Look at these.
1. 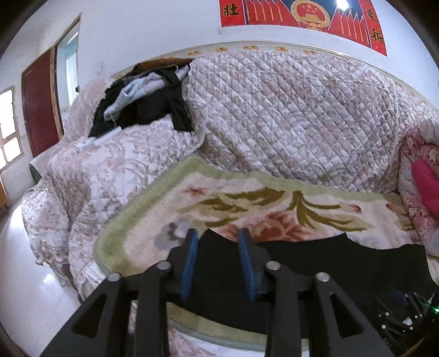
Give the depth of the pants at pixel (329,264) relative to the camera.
approx. 248 mm
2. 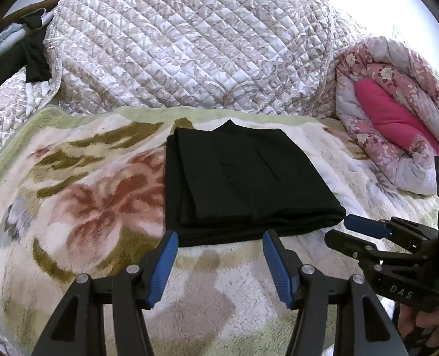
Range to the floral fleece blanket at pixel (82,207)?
approx. 190 mm
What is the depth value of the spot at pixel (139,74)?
approx. 360 mm
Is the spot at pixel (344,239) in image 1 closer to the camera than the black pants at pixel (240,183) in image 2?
no
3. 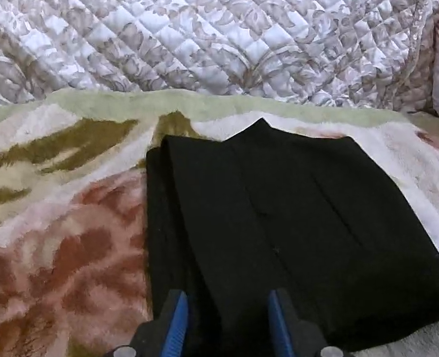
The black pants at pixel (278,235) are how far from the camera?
approx. 182 mm
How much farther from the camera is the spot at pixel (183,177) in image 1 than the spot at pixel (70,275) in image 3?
316 mm
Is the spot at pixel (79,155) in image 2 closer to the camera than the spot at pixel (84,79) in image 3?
yes
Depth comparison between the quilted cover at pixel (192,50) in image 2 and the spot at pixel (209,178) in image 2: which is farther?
the quilted cover at pixel (192,50) in image 2
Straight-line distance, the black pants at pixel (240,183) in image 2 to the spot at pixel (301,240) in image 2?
approx. 97 mm
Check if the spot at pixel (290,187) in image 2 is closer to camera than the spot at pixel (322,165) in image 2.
yes
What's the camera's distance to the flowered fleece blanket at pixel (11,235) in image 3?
approx. 192 mm
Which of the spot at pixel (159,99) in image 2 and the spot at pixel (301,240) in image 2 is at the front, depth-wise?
the spot at pixel (301,240) in image 2
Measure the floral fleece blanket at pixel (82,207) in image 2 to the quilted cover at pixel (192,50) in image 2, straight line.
approx. 414 mm
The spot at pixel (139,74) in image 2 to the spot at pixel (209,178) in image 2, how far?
approx. 350 mm
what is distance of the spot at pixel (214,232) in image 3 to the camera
approx. 174 mm
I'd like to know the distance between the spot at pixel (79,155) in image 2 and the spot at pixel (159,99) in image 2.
approx. 251 mm
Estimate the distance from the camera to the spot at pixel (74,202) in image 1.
approx. 325 mm
